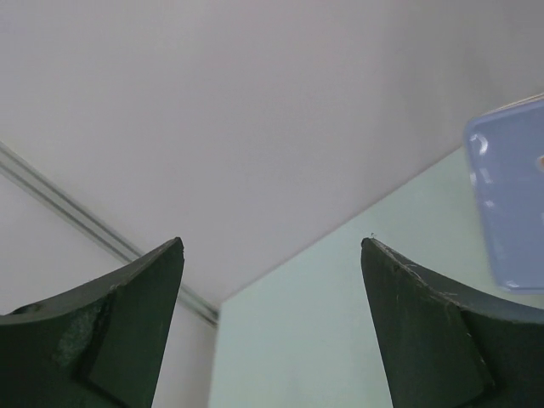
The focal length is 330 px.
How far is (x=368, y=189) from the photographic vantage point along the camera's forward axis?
26.35 inches

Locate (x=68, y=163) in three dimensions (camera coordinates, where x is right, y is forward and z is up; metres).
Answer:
(-0.378, 0.602, 0.079)

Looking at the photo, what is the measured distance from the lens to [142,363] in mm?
104

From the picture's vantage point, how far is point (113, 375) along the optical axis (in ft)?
0.28

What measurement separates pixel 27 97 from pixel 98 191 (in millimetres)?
190

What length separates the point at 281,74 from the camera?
1.794ft

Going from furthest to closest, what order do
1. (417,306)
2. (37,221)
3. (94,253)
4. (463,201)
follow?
(94,253) > (37,221) > (463,201) > (417,306)

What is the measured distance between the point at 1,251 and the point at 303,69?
55.5cm

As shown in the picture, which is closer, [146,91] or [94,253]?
[146,91]

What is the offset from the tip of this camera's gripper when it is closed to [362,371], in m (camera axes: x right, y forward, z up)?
(0.118, 0.288, -0.200)

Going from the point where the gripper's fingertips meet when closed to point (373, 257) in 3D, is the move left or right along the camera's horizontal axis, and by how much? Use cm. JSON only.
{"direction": "right", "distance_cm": 4.0}

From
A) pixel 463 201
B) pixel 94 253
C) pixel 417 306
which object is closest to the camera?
pixel 417 306

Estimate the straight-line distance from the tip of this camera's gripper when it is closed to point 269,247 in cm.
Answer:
58.4

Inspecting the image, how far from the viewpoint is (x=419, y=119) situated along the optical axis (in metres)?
0.60

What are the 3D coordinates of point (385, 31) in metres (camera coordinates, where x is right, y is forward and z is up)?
(0.176, 0.524, 0.279)

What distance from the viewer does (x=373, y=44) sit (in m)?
0.53

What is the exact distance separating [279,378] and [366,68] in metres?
0.52

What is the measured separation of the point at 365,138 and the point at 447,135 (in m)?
0.16

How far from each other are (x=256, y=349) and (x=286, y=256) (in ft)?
0.71

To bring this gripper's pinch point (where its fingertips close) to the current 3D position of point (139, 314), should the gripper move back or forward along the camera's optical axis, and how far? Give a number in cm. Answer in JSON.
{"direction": "back", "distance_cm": 4.8}

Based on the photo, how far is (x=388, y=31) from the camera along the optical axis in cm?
52.4

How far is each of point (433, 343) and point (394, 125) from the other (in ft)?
1.91

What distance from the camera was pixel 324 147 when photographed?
61.8cm

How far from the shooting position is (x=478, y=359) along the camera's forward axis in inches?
2.46

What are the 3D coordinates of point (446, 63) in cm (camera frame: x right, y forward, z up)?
(28.9, 55.4, 24.2)

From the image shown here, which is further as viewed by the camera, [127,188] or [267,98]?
[127,188]

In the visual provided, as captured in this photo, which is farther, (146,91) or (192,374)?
(192,374)
